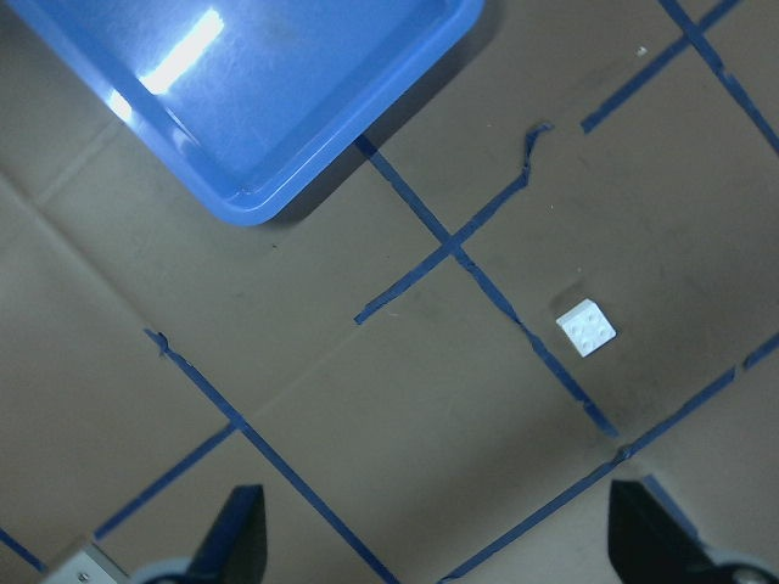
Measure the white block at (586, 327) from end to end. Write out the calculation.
Physical span ~ 3.7 cm
Edges: (573, 309), (599, 345)
Apparent span = sqrt((599 - 573)**2 + (345 - 309)**2) = 44 px
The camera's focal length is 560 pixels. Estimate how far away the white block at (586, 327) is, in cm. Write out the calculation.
Distance from the camera = focal length * physical span / apparent span = 560 * 3.7 / 44 = 47.1 cm
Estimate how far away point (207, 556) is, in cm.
11.1
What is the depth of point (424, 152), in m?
0.431
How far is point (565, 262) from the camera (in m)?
0.440
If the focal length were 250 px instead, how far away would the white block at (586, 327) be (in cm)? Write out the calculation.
Distance from the camera = focal length * physical span / apparent span = 250 * 3.7 / 44 = 21.0 cm
